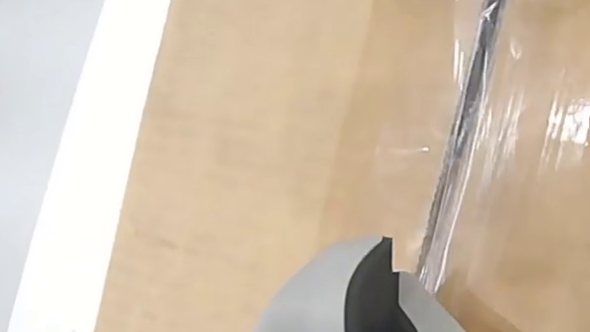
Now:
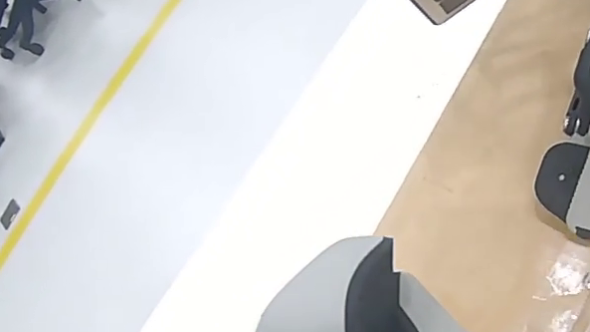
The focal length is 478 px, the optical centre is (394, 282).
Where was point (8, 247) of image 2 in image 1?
out of view
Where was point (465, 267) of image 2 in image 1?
out of view
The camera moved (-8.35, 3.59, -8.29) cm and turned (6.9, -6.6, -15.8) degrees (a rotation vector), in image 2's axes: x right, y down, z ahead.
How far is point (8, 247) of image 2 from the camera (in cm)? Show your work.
Same point in image 1: out of view, so can't triangulate
Depth ≈ 199.6 cm
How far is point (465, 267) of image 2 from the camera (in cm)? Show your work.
Same point in image 1: out of view, so can't triangulate
Depth ≈ 24.0 cm
